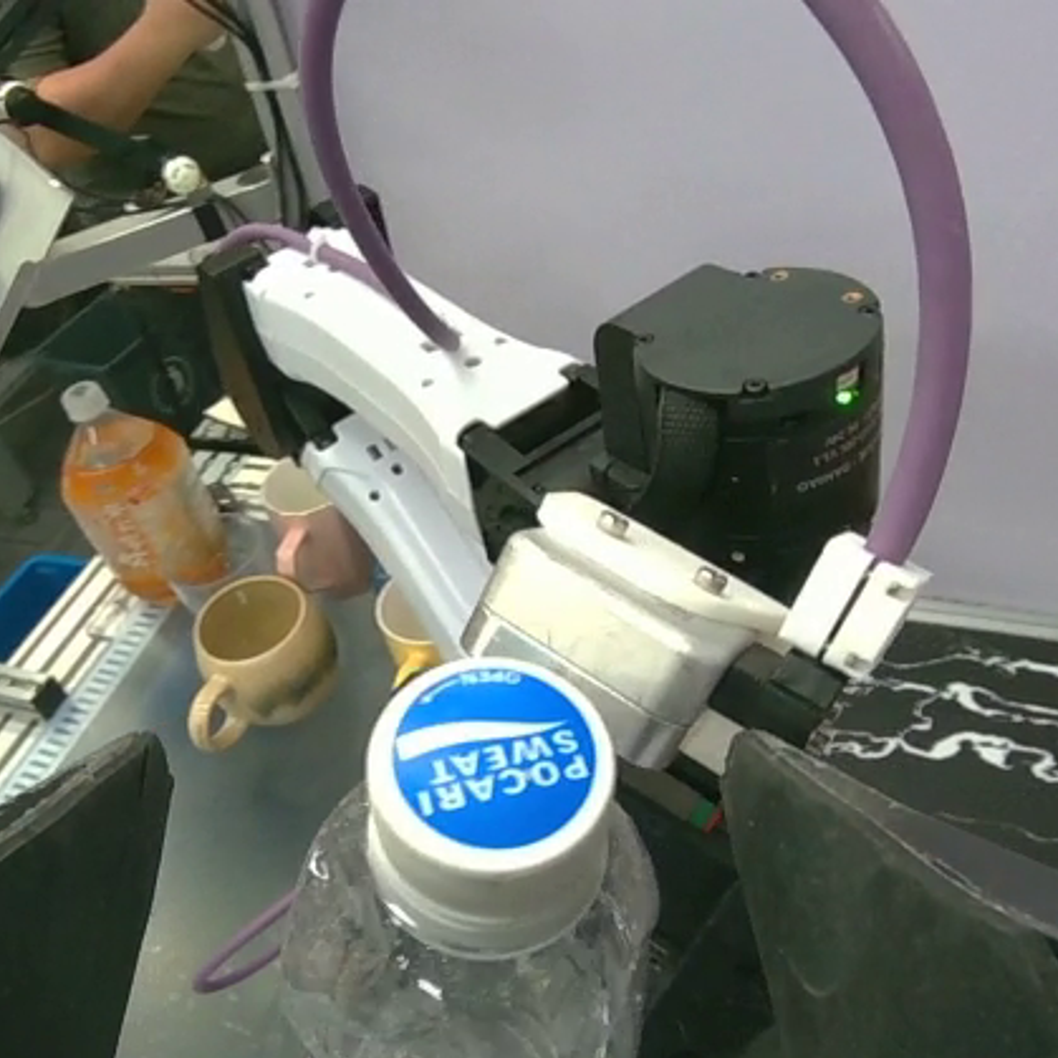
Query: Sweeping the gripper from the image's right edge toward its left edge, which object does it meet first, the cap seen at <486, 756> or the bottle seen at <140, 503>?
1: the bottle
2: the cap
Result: 2
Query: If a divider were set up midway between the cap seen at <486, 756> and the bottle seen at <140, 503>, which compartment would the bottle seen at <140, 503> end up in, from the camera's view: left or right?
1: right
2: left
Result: 2
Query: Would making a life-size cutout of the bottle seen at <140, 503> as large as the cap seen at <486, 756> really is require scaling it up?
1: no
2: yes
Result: 1
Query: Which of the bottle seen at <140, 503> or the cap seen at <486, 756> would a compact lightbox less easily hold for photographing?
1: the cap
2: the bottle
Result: 2
